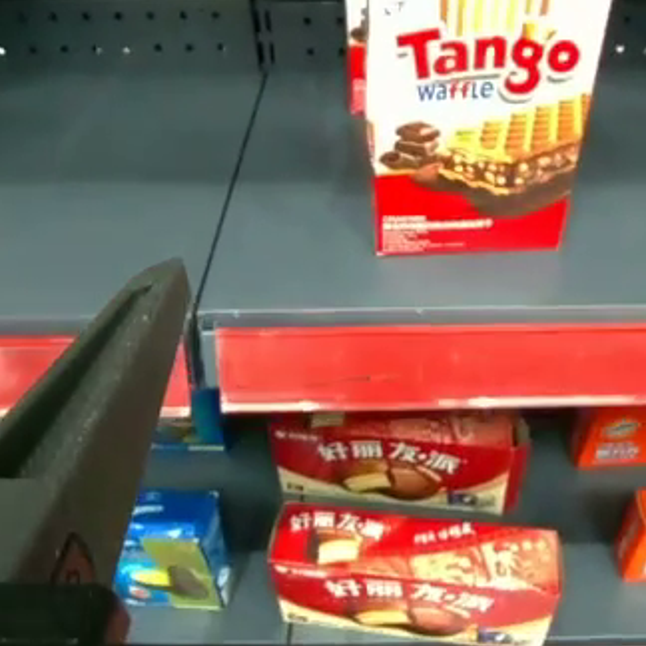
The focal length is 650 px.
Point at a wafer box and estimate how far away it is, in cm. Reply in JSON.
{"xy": [485, 12], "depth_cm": 25.3}
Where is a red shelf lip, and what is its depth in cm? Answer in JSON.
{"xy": [583, 363], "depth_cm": 30.5}
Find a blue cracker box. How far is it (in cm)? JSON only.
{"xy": [174, 563], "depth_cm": 51.7}
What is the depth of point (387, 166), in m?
0.294
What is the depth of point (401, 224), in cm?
31.6
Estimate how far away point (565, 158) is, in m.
0.302
